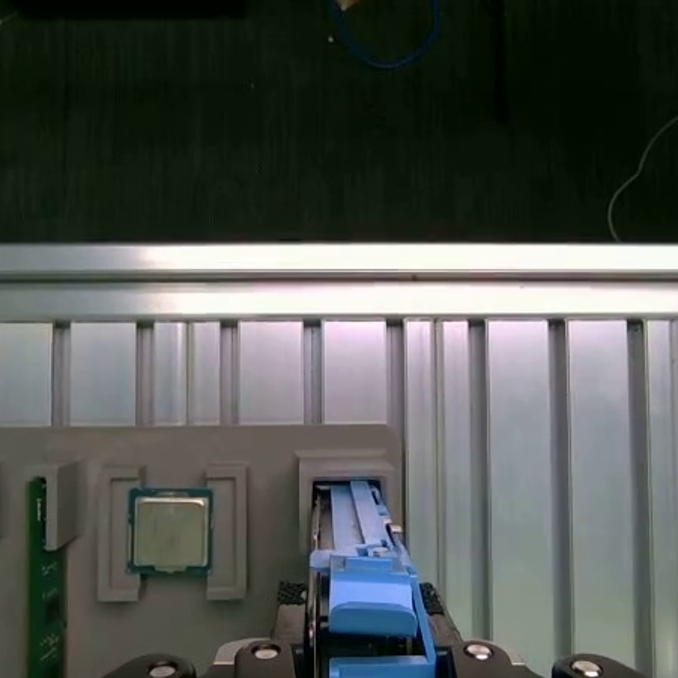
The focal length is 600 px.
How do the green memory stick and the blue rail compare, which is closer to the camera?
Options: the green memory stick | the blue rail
the blue rail
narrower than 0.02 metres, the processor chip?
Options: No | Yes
No
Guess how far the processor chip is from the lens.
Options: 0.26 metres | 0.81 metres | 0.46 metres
0.26 metres
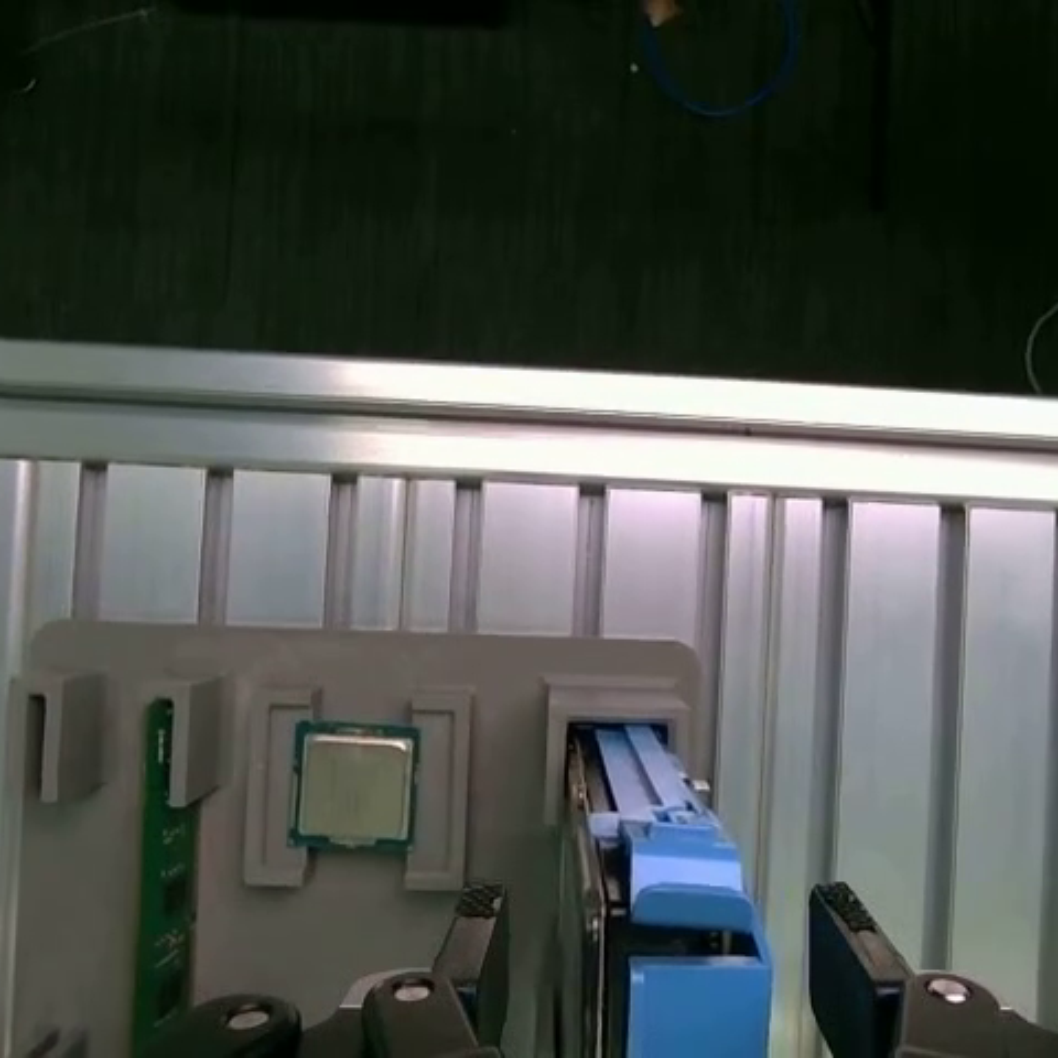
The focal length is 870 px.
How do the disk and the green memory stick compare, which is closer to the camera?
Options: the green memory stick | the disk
the disk
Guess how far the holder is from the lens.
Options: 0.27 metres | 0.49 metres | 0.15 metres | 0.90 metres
0.27 metres
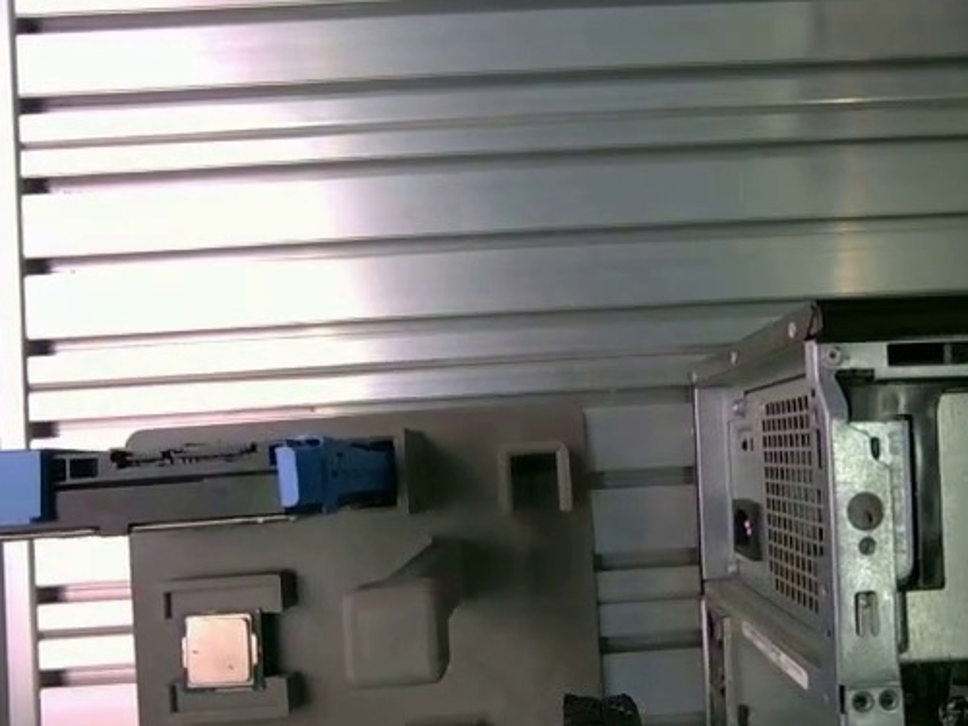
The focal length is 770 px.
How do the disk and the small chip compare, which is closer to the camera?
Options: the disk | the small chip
the disk
